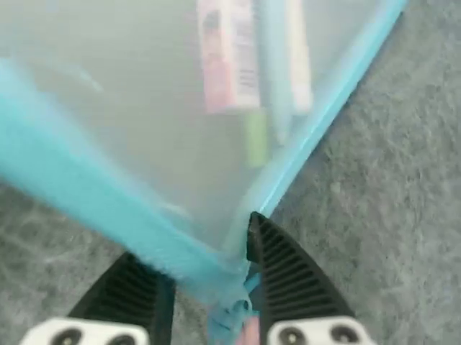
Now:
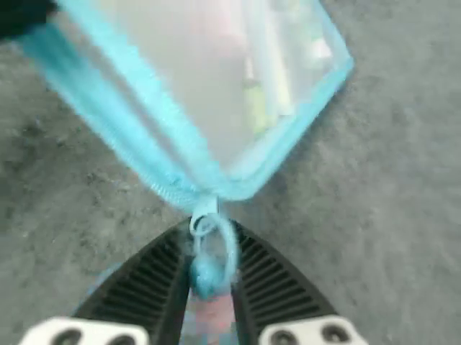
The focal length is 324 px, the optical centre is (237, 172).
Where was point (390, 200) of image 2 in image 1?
[426, 263]
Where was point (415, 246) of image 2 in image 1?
[449, 323]
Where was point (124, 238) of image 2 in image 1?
hidden
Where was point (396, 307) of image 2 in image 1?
out of view
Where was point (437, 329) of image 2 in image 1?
out of view
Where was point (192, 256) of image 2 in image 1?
moved
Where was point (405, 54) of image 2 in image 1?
out of view
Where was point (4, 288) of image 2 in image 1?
out of view
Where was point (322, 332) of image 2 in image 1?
on the gripper
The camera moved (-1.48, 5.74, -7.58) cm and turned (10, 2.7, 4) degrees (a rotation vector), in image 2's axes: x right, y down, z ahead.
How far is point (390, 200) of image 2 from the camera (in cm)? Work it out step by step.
Same point in image 1: (426, 263)
Lens distortion: small
Corrected for the turn = (426, 263) rotated by (-10, -2.7, -4) degrees = (425, 310)
Shift in y = 310 - 200 = 110 px
Pixels from centre = 310 - 172 = 138 px
Depth = (focal length * move down - pixels from centre * move ahead) / shift = (324 * 5.74 - 138 * (-7.58)) / 110 = (1859.76 - (-1046.04)) / 110 = 2905.8 / 110 = 26.4 cm
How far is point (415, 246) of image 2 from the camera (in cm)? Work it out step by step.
Same point in image 1: (449, 323)
Lens distortion: small
Corrected for the turn = (449, 323) rotated by (-10, -2.7, -4) degrees = (460, 376)
Shift in y = 376 - 246 = 130 px
Pixels from centre = 376 - 172 = 204 px
Depth = (focal length * move down - pixels from centre * move ahead) / shift = (324 * 5.74 - 204 * (-7.58)) / 130 = (1859.76 - (-1546.32)) / 130 = 3406.08 / 130 = 26.2 cm
